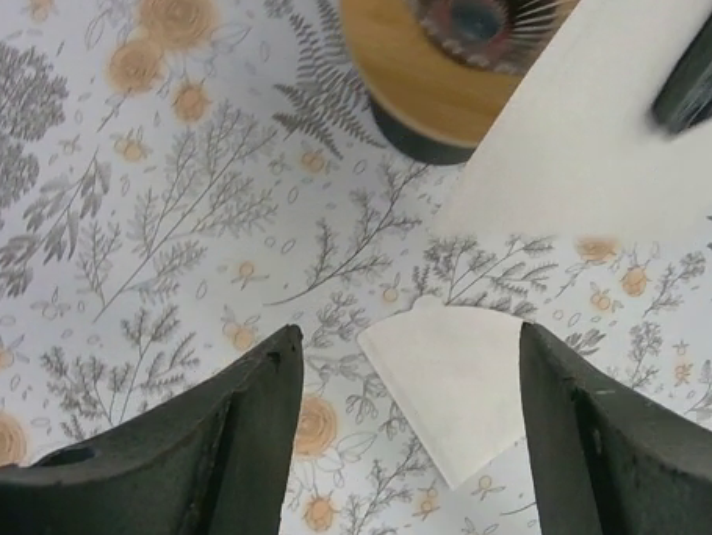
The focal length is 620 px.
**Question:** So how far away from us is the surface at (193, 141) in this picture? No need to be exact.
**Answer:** 38cm

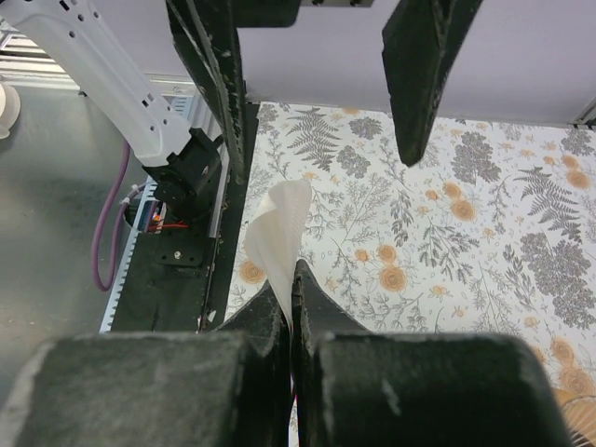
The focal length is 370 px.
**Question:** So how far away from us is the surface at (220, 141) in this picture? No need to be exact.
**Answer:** 63cm

